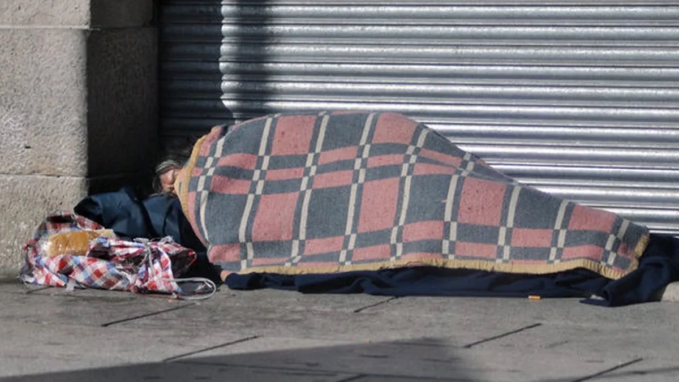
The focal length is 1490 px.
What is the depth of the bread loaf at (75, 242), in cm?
681.6
